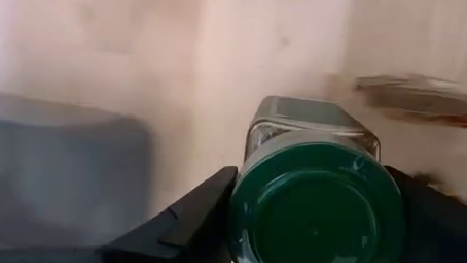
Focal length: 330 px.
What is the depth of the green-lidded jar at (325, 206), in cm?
7.6
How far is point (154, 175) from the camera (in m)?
0.24
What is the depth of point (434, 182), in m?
0.21
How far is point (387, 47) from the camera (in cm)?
20.4
